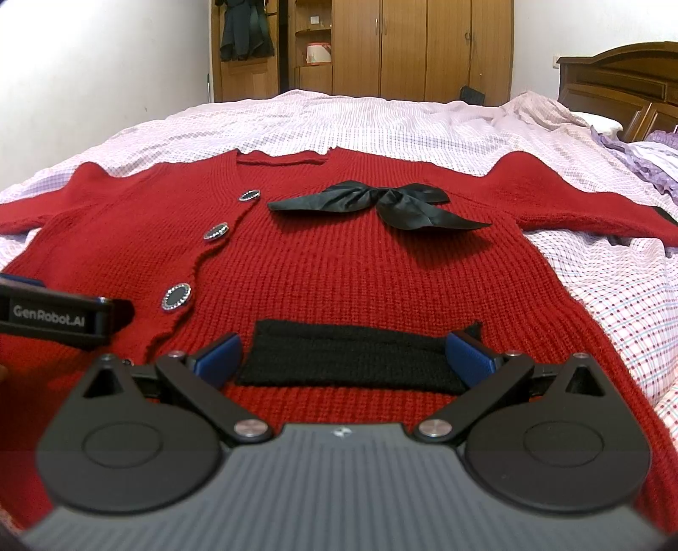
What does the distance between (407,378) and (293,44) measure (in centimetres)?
349.0

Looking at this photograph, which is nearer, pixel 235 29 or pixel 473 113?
pixel 473 113

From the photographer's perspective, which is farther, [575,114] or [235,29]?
[235,29]

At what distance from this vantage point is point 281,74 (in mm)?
2840

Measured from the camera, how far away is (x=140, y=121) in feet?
6.57

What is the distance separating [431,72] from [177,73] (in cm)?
237.0

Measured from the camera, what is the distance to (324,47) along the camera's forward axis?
2.40 metres

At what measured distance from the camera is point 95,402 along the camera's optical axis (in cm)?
5.1

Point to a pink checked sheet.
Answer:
(627, 297)

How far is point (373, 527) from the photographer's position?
0.111 feet

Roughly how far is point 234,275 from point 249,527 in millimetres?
158

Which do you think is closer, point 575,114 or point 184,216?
point 184,216

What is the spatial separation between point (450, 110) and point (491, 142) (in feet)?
2.61

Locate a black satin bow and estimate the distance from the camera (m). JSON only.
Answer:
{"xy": [382, 201], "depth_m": 0.254}

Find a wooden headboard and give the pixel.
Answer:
(623, 89)

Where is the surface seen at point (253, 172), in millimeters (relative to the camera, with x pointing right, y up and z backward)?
(-111, 112, -362)

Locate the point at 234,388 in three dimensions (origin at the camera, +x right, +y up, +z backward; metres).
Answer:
(-0.045, -0.051, -0.117)

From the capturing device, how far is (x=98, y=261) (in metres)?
0.19

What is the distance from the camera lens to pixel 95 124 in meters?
1.51

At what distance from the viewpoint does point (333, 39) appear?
7.351 ft
